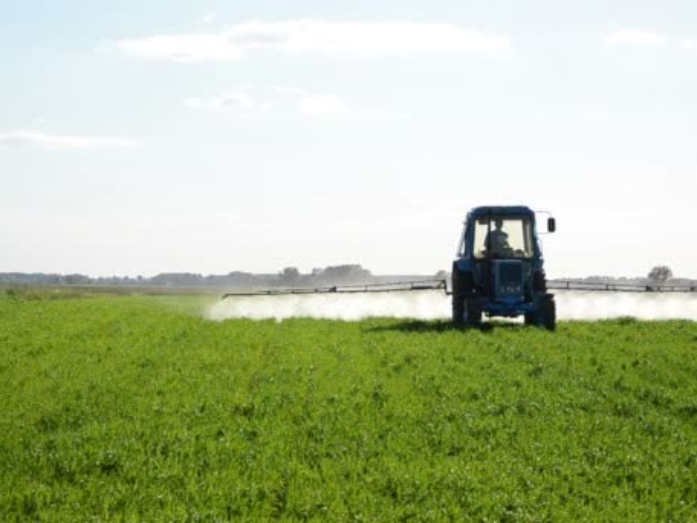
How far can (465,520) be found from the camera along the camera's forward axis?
30.9ft

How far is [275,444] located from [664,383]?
8.77 metres

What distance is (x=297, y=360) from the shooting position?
20.9 meters

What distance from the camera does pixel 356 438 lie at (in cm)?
1290

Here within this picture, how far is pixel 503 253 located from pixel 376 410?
1429cm

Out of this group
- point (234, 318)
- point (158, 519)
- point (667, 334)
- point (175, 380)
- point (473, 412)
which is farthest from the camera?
point (234, 318)

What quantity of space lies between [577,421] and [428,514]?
503 centimetres

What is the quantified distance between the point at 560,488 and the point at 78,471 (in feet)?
19.0

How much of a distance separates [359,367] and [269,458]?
7771 millimetres

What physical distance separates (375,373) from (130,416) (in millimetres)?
5799

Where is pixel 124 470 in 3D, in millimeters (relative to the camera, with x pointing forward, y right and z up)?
(11362, -2698, -2518)

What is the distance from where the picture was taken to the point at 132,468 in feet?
37.7

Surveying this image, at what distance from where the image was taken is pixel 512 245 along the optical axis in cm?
2841

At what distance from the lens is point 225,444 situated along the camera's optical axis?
41.0ft

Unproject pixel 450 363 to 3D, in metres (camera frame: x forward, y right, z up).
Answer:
(19.71, 2.16, -2.16)

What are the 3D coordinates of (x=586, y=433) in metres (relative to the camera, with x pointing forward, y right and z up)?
(13.00, 3.35, -2.42)

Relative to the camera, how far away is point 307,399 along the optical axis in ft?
51.4

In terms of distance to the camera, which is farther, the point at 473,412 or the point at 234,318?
the point at 234,318

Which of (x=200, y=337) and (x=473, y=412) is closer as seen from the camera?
(x=473, y=412)

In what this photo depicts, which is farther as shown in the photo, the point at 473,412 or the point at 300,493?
the point at 473,412

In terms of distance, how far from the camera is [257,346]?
24.3 meters

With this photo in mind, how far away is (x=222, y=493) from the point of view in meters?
10.4

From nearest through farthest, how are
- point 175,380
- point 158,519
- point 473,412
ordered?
point 158,519
point 473,412
point 175,380
